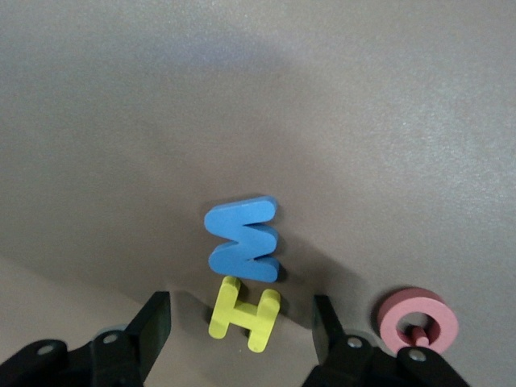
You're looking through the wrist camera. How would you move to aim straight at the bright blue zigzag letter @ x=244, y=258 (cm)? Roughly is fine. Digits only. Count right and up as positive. [+0, +4]
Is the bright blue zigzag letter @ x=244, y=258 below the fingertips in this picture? no
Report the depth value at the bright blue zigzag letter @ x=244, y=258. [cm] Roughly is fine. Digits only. 14
